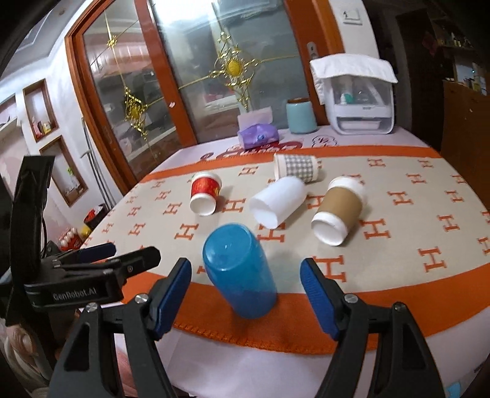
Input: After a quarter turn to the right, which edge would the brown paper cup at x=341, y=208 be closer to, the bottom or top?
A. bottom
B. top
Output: A
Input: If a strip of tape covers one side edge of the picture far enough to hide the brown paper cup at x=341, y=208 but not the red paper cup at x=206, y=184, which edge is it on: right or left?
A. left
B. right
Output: B
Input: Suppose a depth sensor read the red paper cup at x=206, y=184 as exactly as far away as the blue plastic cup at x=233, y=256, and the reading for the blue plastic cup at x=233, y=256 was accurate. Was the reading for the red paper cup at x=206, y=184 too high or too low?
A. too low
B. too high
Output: A
